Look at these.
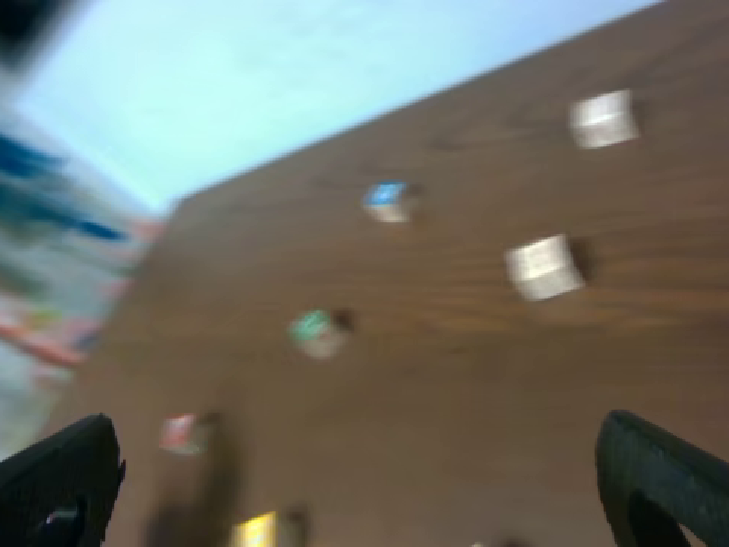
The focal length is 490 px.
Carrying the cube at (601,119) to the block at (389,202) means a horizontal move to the left in the frame.
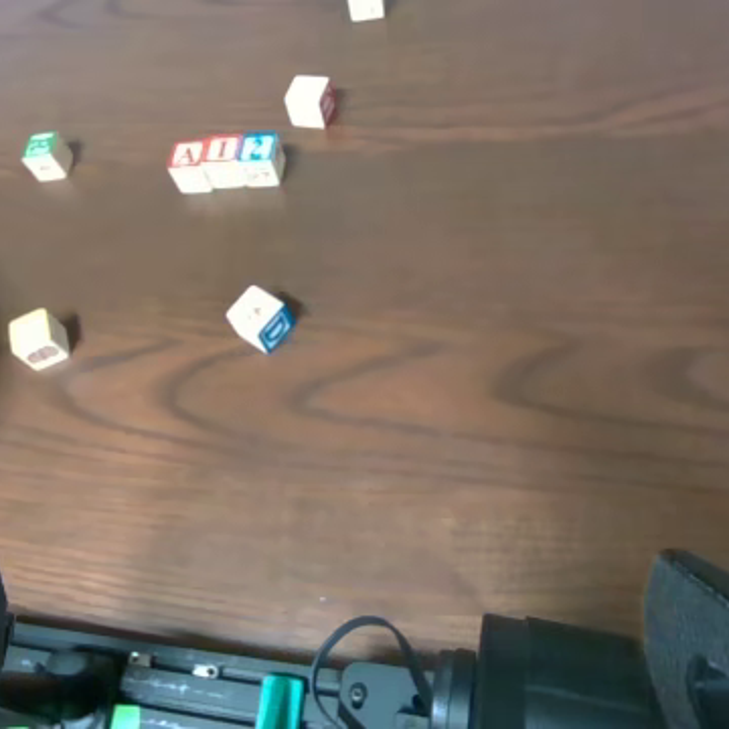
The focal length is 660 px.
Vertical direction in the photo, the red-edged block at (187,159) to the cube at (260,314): down.
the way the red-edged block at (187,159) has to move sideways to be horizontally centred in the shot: right.
